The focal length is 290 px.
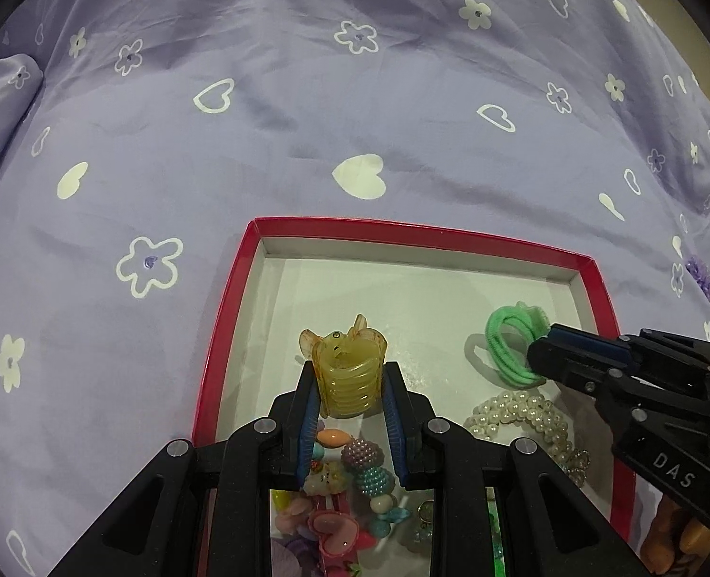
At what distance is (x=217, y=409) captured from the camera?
0.105 m

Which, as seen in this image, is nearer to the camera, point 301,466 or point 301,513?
point 301,466

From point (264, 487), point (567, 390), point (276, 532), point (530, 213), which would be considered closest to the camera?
point (264, 487)

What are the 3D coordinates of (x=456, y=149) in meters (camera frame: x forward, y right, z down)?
(0.193, 0.076, -0.104)

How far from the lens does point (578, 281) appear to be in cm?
15.6

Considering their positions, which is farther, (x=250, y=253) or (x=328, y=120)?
(x=328, y=120)

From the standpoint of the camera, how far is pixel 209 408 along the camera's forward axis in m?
0.100

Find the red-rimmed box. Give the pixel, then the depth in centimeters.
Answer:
(223, 326), 11.5 centimeters

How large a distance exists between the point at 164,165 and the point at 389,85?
0.185 metres

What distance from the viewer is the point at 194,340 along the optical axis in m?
0.122

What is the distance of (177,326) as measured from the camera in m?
0.123

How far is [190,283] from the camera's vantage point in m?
0.134

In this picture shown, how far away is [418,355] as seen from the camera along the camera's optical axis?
0.446ft

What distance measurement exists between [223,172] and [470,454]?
0.195 meters

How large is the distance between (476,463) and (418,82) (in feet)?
0.881

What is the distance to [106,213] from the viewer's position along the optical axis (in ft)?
0.460

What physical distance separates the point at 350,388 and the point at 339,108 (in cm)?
19.5

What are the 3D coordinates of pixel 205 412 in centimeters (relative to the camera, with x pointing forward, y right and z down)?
(9.7, -5.9, 4.8)
